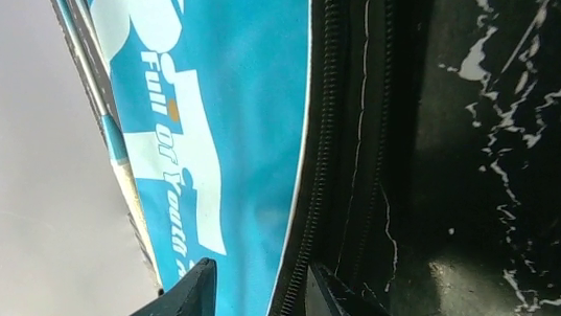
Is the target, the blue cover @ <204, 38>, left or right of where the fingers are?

Pretty sure it's left.

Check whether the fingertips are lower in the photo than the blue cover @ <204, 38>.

Yes.

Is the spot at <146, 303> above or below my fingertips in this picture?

In the picture, the spot at <146, 303> is below the fingertips.

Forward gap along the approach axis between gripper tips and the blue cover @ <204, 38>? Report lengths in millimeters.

Still 67 millimeters.

